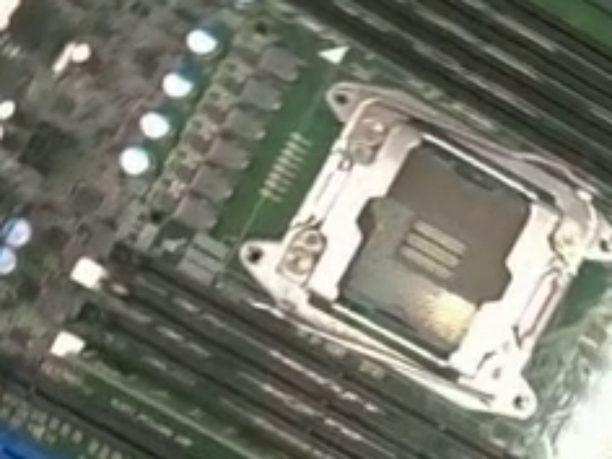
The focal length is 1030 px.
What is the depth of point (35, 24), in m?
0.31
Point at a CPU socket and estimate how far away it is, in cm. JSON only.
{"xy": [431, 255], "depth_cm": 31.5}
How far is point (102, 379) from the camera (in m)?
0.31
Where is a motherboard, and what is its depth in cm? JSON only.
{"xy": [333, 260], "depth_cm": 31.2}
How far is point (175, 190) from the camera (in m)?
0.31
